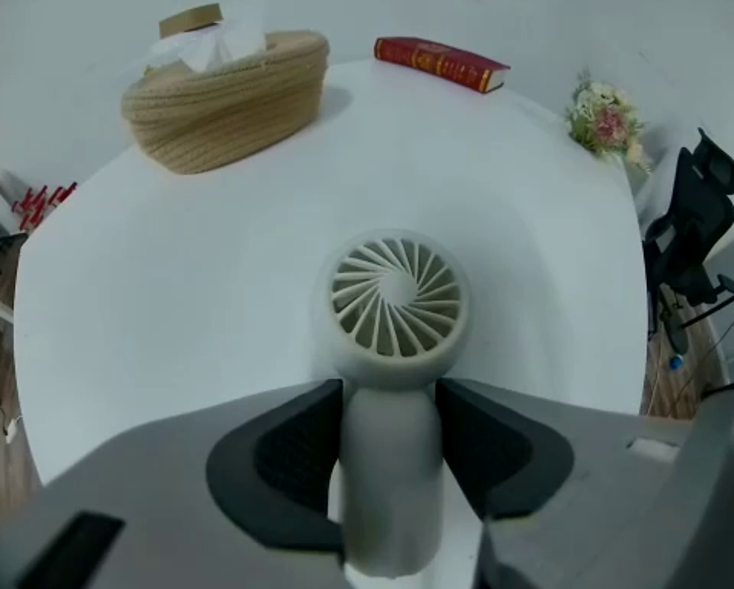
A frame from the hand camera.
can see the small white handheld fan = YES
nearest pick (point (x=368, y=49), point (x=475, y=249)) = Point (x=475, y=249)
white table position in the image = (x=178, y=298)
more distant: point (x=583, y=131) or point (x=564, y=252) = Point (x=583, y=131)
